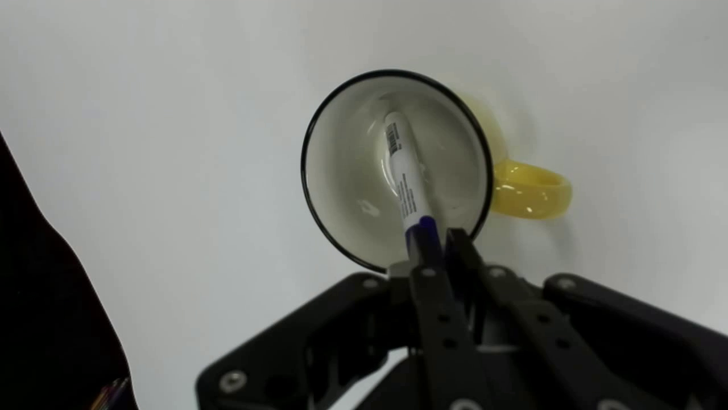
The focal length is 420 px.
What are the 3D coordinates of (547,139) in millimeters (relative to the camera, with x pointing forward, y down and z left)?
(243, -39, -105)

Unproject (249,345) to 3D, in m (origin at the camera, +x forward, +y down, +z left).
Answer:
(0.096, 0.032, 0.027)

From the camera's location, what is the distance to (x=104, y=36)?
37.9 centimetres

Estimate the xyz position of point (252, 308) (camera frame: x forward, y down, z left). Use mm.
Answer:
(382, 93, 104)

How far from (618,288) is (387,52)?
7.96 inches

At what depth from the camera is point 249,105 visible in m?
0.328

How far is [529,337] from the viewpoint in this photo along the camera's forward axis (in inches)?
3.61

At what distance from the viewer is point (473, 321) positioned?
134 mm

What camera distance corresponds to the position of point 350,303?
0.111 metres

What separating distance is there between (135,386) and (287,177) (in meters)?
0.366

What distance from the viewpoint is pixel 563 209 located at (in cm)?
19.3

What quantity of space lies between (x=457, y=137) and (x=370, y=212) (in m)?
0.067

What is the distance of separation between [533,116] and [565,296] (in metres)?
0.155

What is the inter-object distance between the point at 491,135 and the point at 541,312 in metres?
0.173

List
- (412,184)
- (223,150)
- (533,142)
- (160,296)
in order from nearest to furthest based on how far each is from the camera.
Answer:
(412,184) → (533,142) → (223,150) → (160,296)

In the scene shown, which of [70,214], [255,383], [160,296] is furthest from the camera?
[70,214]

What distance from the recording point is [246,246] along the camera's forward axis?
365mm

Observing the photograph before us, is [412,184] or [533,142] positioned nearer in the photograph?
[412,184]

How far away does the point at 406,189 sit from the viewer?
20.8 centimetres

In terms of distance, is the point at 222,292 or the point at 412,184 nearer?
the point at 412,184

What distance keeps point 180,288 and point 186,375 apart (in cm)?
10.6

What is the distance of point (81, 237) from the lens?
0.473m
